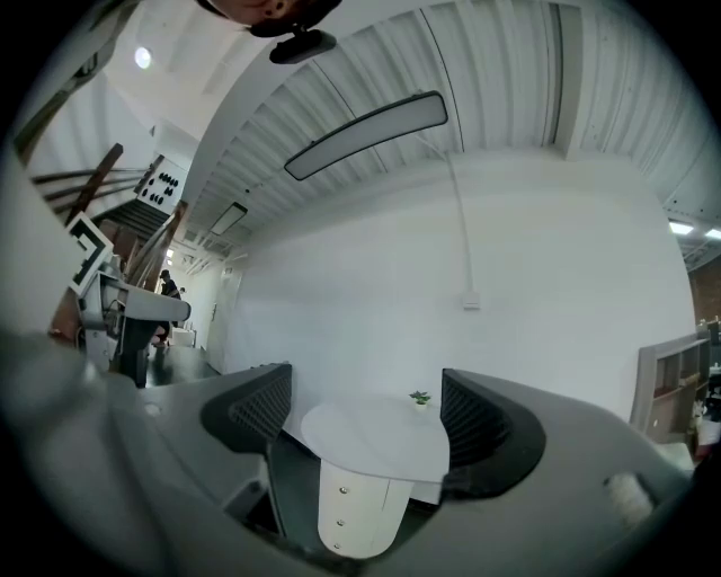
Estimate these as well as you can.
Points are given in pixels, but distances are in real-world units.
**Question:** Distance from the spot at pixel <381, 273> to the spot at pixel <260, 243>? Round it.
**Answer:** ~2.2 m.

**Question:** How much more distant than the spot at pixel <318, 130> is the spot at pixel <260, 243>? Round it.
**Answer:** ~1.3 m.

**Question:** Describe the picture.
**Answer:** A fisheye view past two dark gripper fingers shows a white table with a small potted plant on it, in a white-walled room with a ribbed ceiling and hanging lights.

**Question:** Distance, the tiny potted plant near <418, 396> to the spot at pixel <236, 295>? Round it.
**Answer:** ~2.8 m.

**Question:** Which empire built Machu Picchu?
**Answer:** The Inca Empire built Machu Picchu.

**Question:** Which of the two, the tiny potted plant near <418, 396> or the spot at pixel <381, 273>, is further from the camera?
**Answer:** The spot at pixel <381, 273>.

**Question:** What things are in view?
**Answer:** Gripper fingers, white table, small potted plant, ceiling lights, white wall, shelf, people in the background

